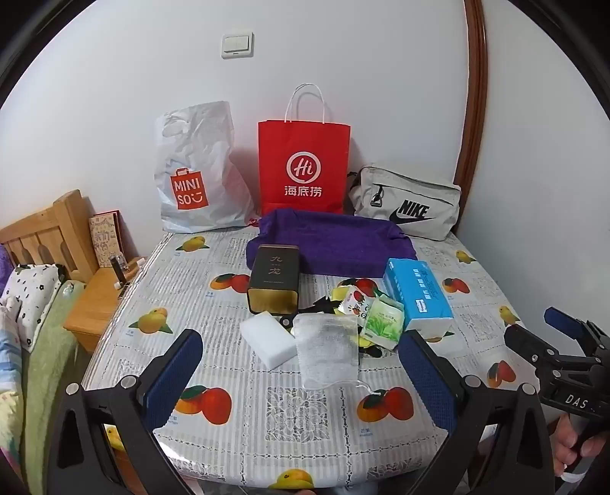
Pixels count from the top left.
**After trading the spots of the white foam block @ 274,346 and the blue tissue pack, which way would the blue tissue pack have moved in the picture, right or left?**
left

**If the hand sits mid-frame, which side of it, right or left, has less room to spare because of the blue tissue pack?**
right

